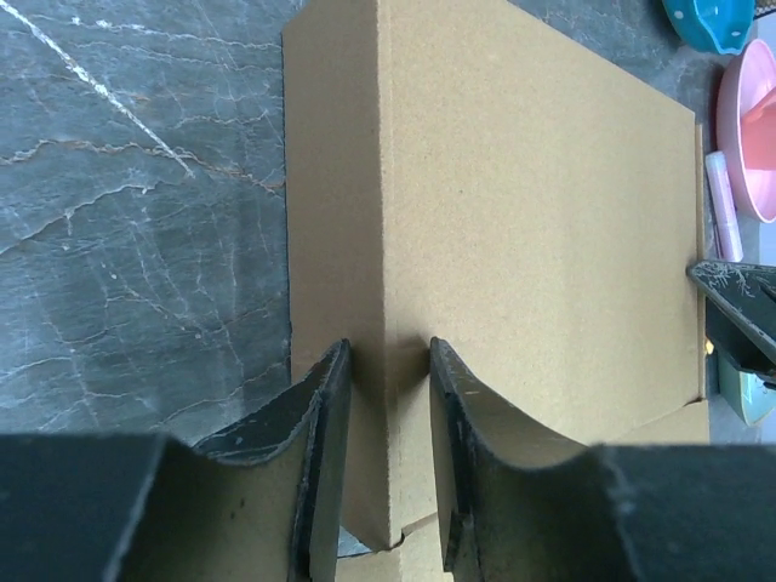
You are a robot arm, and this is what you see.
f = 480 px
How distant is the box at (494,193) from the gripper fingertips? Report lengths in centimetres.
about 6.7 cm
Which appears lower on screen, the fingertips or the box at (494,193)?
the fingertips
